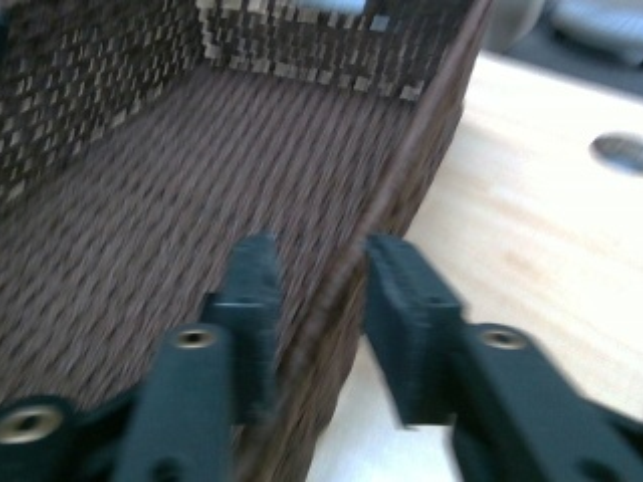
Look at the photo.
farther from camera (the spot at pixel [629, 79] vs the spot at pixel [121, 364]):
spot at pixel [629, 79]
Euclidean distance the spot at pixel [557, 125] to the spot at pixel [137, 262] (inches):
14
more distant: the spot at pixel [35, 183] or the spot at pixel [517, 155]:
spot at pixel [517, 155]
